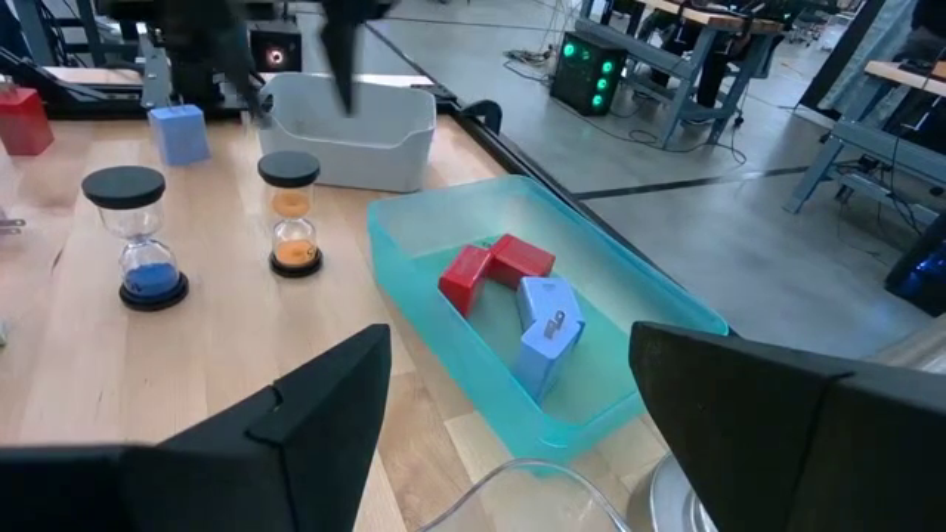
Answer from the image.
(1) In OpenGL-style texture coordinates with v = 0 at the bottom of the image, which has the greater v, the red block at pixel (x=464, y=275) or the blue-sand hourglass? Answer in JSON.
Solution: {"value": "the blue-sand hourglass"}
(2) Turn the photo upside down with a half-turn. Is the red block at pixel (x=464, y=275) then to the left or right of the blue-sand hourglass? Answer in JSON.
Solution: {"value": "left"}
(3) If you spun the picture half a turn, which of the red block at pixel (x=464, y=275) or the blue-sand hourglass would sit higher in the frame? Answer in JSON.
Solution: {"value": "the red block"}
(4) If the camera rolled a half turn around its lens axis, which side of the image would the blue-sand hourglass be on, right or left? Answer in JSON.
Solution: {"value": "right"}
